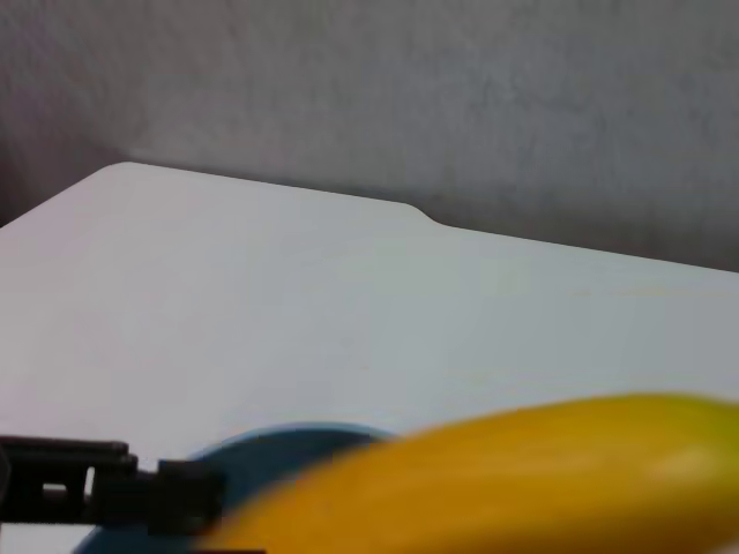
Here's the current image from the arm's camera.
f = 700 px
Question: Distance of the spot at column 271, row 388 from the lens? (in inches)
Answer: Around 18.2 in.

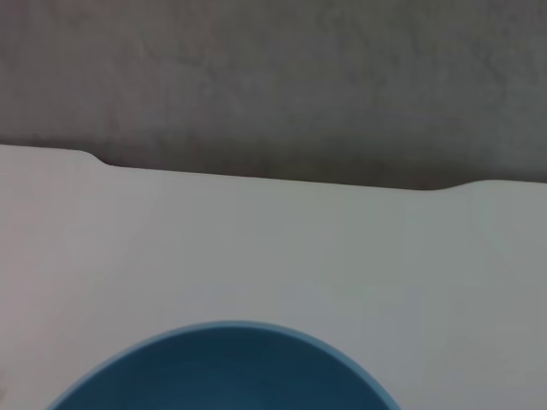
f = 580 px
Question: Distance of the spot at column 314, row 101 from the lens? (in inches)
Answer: Around 20.7 in.

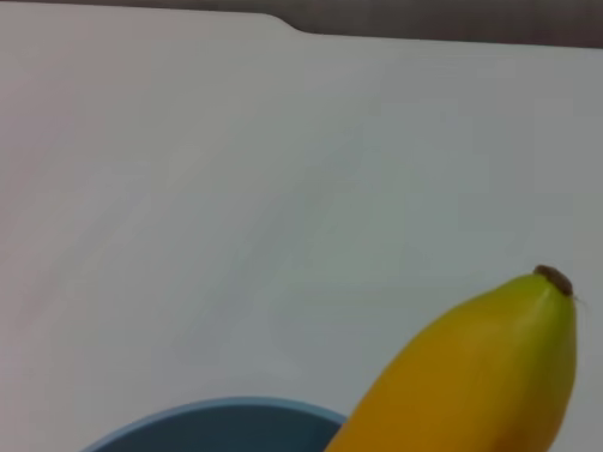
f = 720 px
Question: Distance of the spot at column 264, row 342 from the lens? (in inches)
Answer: Around 13.0 in.

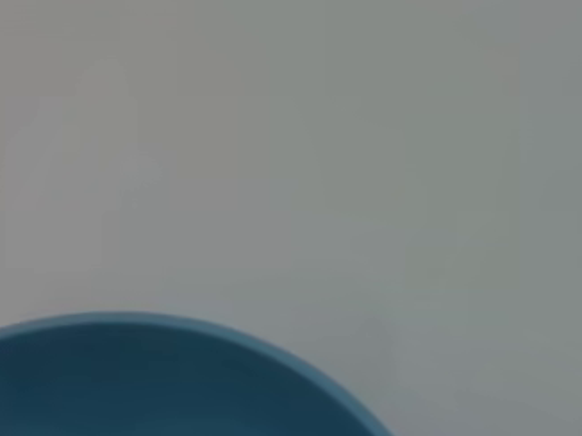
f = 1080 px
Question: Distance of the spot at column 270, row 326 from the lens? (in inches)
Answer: Around 12.5 in.

